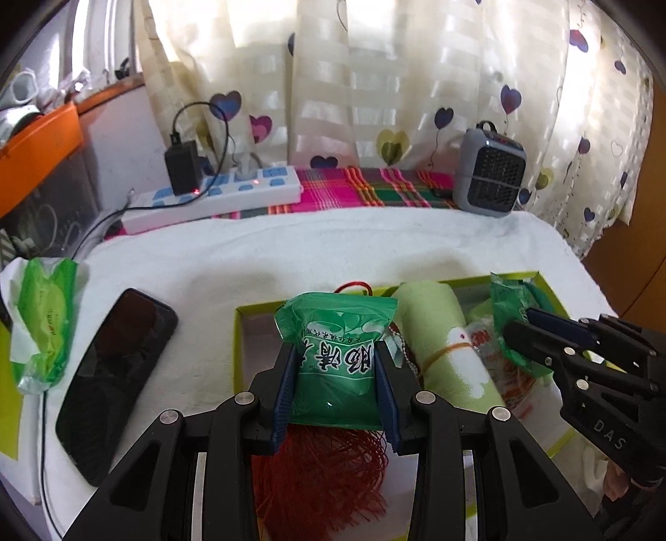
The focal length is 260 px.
**Q: distance between the lime-rimmed box near (x=238, y=346) and the grey heater near (x=489, y=173)?**
37.3 cm

**Camera-wise, the green tissue packet near (x=337, y=333) or the power strip near (x=217, y=196), which is closer?**
The green tissue packet

**Is the grey heater near (x=489, y=173) more in the foreground than the lime-rimmed box near (x=238, y=346)? Write 1 for yes and 0 for no.**
0

**Depth estimate for the point at (x=443, y=370), please.**
11.6 cm

**Say the depth of the red tassel near (x=325, y=470).**
9.7 cm

**Which has more distance from the camera: the point at (x=179, y=360) or the rolled light-green towel near (x=450, y=354)?**
The point at (x=179, y=360)

**Let me know the depth of the point at (x=299, y=129).**
33.5 cm

